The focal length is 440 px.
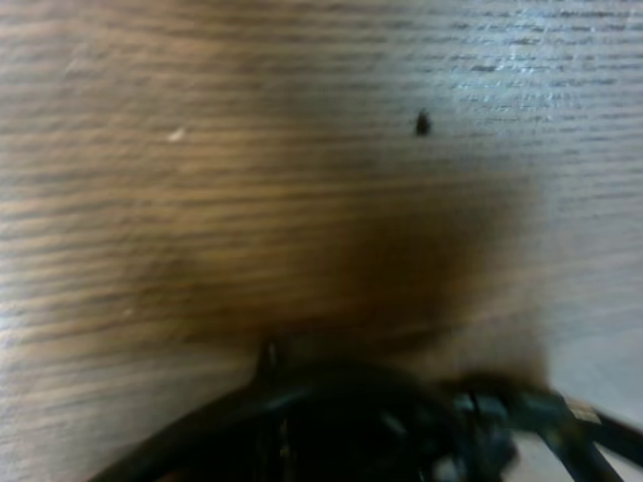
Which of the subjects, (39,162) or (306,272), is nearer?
(39,162)

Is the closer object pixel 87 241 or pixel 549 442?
pixel 87 241

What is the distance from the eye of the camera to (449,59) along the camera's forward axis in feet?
0.25

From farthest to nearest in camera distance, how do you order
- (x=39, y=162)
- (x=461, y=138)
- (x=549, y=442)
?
(x=549, y=442), (x=461, y=138), (x=39, y=162)

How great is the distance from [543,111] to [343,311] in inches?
2.18

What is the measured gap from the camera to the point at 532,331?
121 millimetres

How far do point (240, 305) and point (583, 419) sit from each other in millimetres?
106

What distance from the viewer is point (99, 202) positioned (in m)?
0.07

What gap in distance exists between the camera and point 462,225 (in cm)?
9.4

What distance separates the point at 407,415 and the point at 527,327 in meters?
0.04

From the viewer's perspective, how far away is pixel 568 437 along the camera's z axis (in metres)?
0.12

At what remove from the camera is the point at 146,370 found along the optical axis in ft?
0.27

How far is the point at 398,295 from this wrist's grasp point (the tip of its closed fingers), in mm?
35

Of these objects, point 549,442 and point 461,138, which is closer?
point 461,138

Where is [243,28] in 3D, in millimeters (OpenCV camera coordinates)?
(-11, -30, 61)

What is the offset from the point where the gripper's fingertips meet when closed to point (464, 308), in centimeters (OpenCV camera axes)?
(4.4, -1.8, 1.2)

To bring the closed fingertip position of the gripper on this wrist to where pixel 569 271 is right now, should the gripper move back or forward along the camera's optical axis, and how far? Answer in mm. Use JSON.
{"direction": "forward", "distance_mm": 20}

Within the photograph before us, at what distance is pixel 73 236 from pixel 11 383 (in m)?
0.03

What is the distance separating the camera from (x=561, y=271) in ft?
0.37

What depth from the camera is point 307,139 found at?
0.07m

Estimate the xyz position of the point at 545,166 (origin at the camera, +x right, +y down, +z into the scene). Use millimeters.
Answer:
(46, -15, 94)

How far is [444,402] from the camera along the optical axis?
0.10 meters

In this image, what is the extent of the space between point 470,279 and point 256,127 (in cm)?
6.2

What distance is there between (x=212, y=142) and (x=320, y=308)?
4.1 centimetres

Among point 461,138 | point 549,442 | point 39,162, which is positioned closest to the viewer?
point 39,162

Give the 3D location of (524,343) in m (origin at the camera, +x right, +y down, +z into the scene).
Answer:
(0.055, 0.028, 0.123)

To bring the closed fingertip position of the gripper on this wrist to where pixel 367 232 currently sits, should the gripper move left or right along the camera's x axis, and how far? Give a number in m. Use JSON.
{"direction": "right", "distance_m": 0.019}
